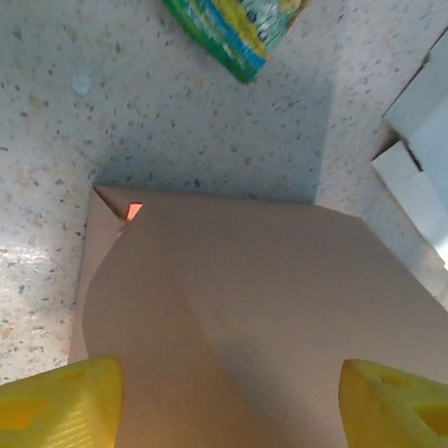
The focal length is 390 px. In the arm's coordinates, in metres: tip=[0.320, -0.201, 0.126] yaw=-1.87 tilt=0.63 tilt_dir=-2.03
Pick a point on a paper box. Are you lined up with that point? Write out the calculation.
Paper box: pixel (232, 306)
Spot straight below the gripper: (116, 241)
Gap right in the picture ≈ 0.020 m
Gap up in the picture ≈ -0.008 m
Picture right, in the arm's axes = (cos(yaw), sin(yaw)) = (cos(-1.87), sin(-1.87)) = (-0.295, -0.956)
Picture up, in the arm's axes = (-sin(yaw), cos(yaw)) = (0.956, -0.295)
Move = gap right * picture right + gap up * picture up = 0.020 * (-0.295, -0.956) + (-0.008) * (0.956, -0.295) = (-0.014, -0.017) m
Goal = tip + move = (0.320, -0.201) + (-0.014, -0.017) = (0.306, -0.218) m
Distance to move = sqrt((-0.014)^2 + (-0.017)^2) = 0.022 m
Lined up (within 0.02 m)? 0.022 >= 0.02, so no
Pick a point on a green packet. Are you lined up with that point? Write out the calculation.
Green packet: pixel (239, 32)
Spot straight below the gripper: (116, 241)
Gap right in the picture ≈ 0.062 m
Gap up in the picture ≈ 0.066 m
Picture right, in the arm's axes = (cos(yaw), sin(yaw)) = (cos(-1.87), sin(-1.87)) = (-0.295, -0.956)
Picture up, in the arm's axes = (-sin(yaw), cos(yaw)) = (0.956, -0.295)
Move = gap right * picture right + gap up * picture up = 0.062 * (-0.295, -0.956) + 0.066 * (0.956, -0.295) = (0.045, -0.079) m
Goal = tip + move = (0.320, -0.201) + (0.045, -0.079) = (0.365, -0.280) m
Distance to move = sqrt(0.045^2 + (-0.079)^2) = 0.091 m
Lined up (within 0.02 m)? 0.091 >= 0.02, so no
